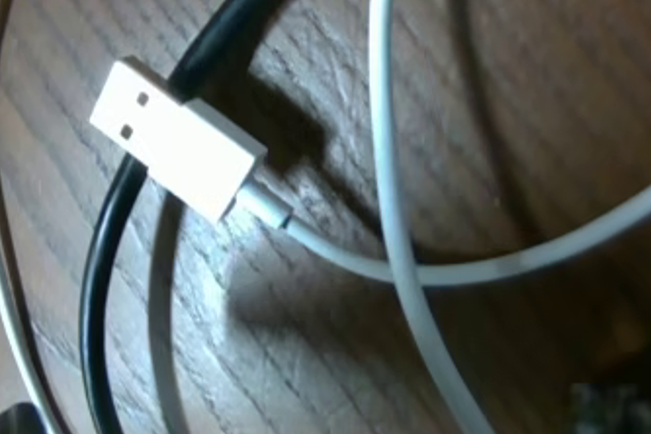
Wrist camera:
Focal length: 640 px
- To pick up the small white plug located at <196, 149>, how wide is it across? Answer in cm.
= 1.3
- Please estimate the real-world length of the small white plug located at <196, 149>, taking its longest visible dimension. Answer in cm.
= 2.7
